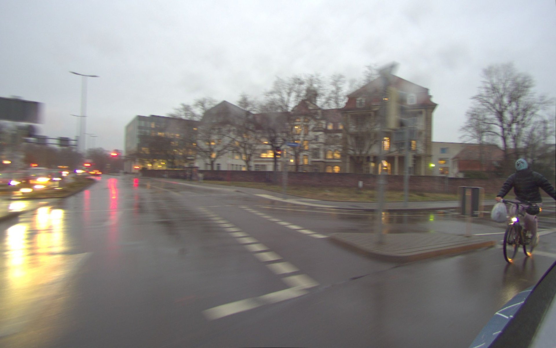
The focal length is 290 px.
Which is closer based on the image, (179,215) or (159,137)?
(179,215)

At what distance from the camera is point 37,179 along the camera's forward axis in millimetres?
25399

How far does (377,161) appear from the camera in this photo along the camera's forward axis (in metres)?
57.3

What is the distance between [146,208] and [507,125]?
61487 millimetres

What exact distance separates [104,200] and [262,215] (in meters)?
9.15

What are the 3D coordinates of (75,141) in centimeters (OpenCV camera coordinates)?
(-3760, -541, 5441)

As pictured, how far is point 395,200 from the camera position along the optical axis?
1956 centimetres

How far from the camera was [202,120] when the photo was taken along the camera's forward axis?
65.8m

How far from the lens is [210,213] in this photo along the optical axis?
10478 mm

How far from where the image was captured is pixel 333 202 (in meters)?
17.0

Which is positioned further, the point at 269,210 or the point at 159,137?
the point at 159,137

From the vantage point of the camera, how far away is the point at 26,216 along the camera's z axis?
9.52 metres

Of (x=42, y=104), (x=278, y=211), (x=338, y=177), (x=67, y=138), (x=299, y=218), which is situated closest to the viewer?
(x=299, y=218)

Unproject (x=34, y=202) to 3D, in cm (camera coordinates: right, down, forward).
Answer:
(-1117, 141, 1340)

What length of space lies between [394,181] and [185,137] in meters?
46.2

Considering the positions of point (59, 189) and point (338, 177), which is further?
point (338, 177)

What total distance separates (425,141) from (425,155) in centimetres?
246

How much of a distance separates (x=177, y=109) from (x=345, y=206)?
62.8m

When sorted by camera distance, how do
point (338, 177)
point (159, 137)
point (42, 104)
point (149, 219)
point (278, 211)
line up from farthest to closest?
point (159, 137) → point (338, 177) → point (42, 104) → point (278, 211) → point (149, 219)

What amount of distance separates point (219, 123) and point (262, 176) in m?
13.2

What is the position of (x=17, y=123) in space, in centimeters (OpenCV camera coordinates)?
(-1115, -197, 1250)

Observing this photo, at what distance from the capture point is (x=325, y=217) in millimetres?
10600

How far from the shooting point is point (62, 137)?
53450 mm
